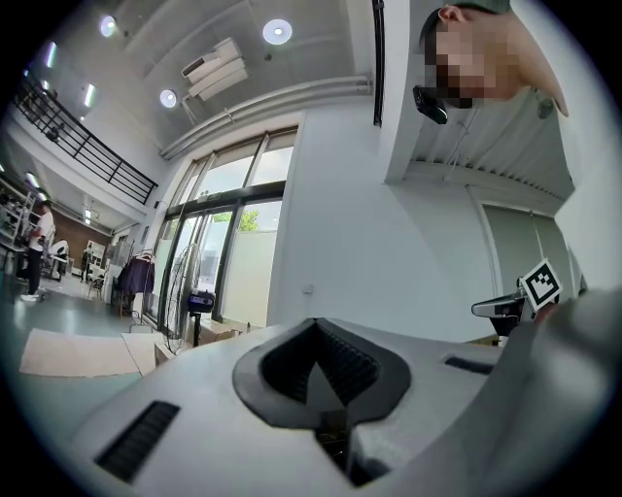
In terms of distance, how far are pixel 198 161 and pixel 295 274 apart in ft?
15.640

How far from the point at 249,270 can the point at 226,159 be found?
115.75 inches

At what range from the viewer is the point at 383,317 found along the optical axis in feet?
3.563

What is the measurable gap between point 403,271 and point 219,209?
2898mm

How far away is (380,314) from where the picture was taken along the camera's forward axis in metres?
1.100

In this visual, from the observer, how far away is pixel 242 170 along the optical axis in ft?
8.548

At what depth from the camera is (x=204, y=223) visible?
7.600 ft

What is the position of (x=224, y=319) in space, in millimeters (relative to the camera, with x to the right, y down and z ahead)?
(-1203, 1002, 1705)

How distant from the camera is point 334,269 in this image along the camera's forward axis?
1.304 meters

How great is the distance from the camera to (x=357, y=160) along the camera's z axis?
1650 mm

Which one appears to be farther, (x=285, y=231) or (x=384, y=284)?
(x=285, y=231)

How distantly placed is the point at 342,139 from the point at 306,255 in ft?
5.856

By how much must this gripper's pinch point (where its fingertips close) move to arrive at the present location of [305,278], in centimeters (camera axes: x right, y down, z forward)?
(-6.9, 23.7, 122.2)

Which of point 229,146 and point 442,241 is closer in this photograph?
point 442,241

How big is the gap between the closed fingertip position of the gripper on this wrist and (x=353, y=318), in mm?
1215

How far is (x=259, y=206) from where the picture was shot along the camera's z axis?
7.098 ft

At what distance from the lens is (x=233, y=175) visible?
2.625 metres

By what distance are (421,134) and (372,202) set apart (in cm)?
90.9

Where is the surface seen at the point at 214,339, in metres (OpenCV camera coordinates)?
(-0.961, 0.911, 1.140)

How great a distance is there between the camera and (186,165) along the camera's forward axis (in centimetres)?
317.2

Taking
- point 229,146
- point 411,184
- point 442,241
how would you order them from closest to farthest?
point 442,241
point 411,184
point 229,146

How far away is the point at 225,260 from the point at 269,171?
1.696 m

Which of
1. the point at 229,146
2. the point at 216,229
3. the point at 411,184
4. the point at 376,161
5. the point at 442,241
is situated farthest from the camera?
the point at 229,146

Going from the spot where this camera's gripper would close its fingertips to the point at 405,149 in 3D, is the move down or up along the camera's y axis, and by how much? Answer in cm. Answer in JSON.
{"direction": "up", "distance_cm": 91.8}

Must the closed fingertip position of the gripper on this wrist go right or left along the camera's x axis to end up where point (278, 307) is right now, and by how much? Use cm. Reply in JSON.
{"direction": "left", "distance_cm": 32.4}

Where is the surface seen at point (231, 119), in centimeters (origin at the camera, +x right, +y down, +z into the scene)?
(-195.6, -309.3, 262.9)

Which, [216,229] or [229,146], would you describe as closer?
[216,229]
